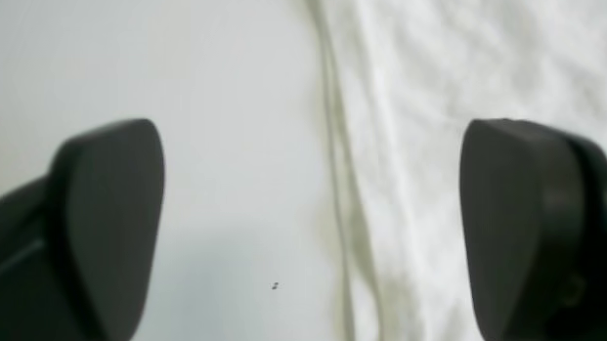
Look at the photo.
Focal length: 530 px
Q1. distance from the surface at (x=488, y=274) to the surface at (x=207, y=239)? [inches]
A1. That's roughly 5.7 inches.

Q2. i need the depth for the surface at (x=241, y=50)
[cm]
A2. 23.1 centimeters, roughly.

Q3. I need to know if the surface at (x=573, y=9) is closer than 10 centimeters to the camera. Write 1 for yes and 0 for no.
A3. 0

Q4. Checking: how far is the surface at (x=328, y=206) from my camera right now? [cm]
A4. Estimated at 20.6 centimeters.

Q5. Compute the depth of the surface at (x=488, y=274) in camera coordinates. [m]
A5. I'd say 0.088 meters.

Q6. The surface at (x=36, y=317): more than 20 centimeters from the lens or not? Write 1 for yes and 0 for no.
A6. 0

